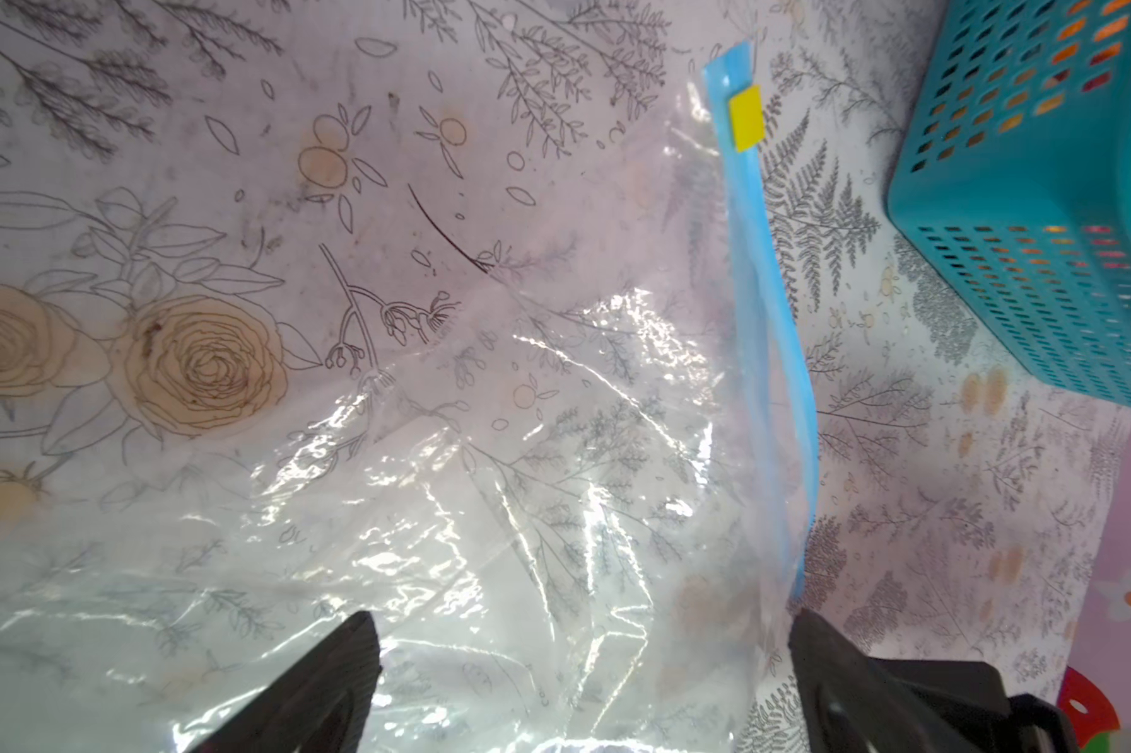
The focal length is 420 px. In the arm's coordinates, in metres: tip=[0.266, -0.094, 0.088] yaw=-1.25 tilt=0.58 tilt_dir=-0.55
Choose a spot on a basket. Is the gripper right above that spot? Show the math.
Basket: pixel (1019, 197)
Going straight down, the gripper lands at: (489, 511)
Gap right in the image ≈ 0.219 m
Gap up in the image ≈ 0.122 m
Image right, in the arm's axes = (cos(yaw), sin(yaw)) = (cos(-1.25), sin(-1.25)) = (0.315, -0.949)
Image up, in the arm's axes = (-sin(yaw), cos(yaw)) = (0.949, 0.315)
Move = gap right × image right + gap up × image up = 0.219 × (0.315, -0.949) + 0.122 × (0.949, 0.315) = (0.185, -0.169) m
Target = tip + move = (0.266, -0.094) + (0.185, -0.169) = (0.451, -0.263) m
Distance to move = √(0.185² + (-0.169)²) = 0.251 m
Lined up (within 0.02 m)? 0.251 ≥ 0.02, so no
